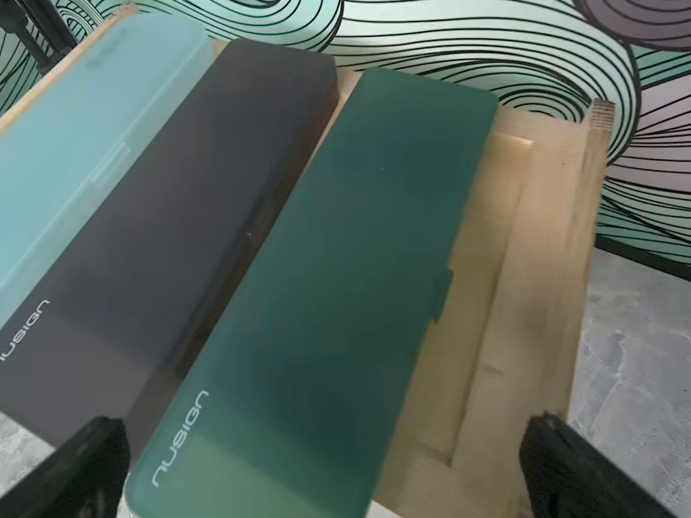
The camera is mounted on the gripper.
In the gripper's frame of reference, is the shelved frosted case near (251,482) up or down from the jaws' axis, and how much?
down by 4.8 cm
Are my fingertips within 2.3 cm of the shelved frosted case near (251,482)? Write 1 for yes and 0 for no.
0
